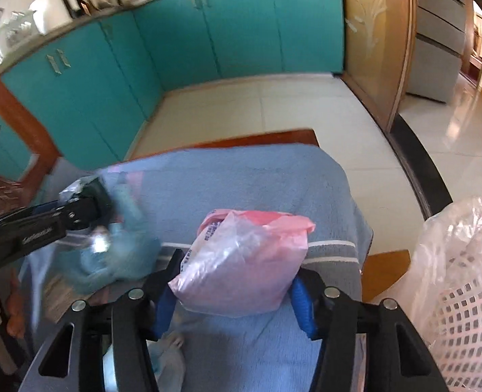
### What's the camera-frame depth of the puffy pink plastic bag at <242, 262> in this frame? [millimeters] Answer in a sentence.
In this image, the depth of the puffy pink plastic bag at <242, 262> is roughly 84 mm.

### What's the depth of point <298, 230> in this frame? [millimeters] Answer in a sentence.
In this image, the depth of point <298, 230> is roughly 93 mm.

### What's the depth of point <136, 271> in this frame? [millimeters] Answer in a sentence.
In this image, the depth of point <136, 271> is roughly 150 mm.

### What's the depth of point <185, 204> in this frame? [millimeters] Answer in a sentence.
In this image, the depth of point <185, 204> is roughly 200 mm.

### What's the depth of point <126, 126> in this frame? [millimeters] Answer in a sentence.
In this image, the depth of point <126, 126> is roughly 913 mm.

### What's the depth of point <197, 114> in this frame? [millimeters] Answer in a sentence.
In this image, the depth of point <197, 114> is roughly 1100 mm.

